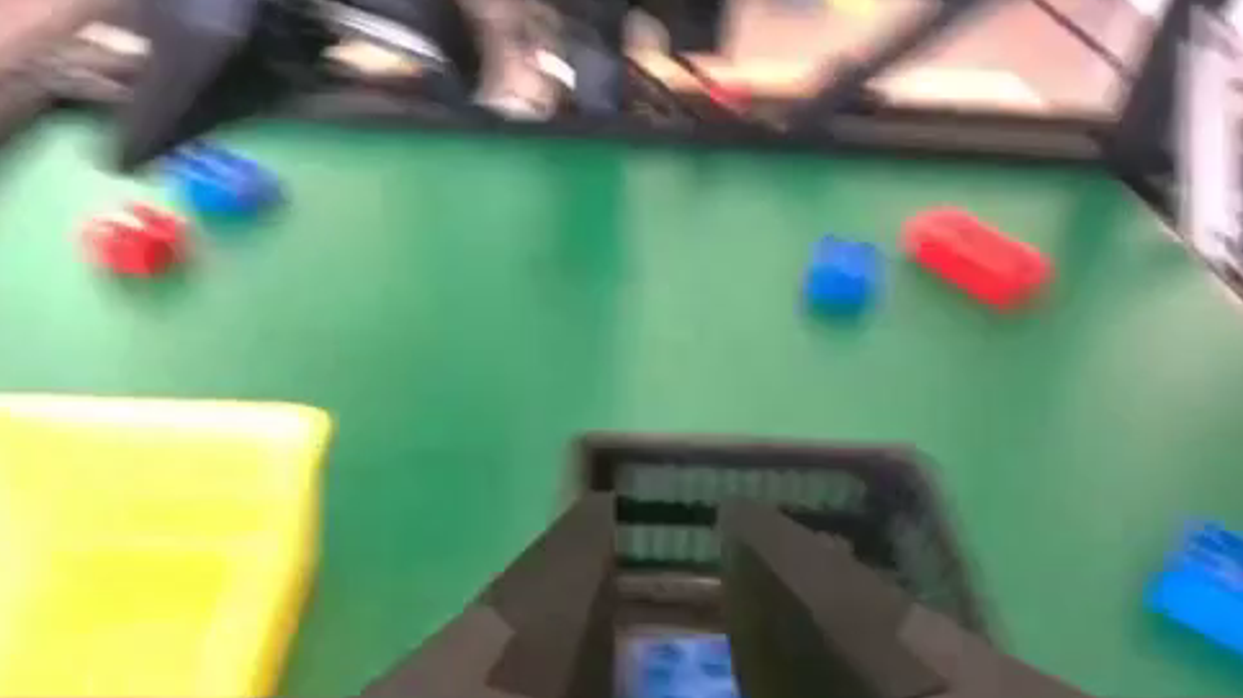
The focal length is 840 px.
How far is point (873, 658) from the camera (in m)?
0.063
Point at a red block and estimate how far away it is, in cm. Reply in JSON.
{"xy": [961, 248], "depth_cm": 44.0}
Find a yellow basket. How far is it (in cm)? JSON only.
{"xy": [57, 555], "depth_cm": 27.1}
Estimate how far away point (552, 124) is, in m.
0.559
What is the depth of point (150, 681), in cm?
24.8
